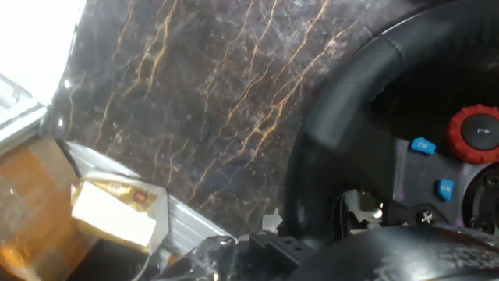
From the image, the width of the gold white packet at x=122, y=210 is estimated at 3.4 inches.
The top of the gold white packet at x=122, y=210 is 2.5 inches above the tabletop.
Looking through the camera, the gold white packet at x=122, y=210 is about 17.9 inches away.
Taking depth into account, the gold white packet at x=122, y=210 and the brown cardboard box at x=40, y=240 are 4.5 inches apart.
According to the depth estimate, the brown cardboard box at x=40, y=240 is 18.1 inches from the camera.
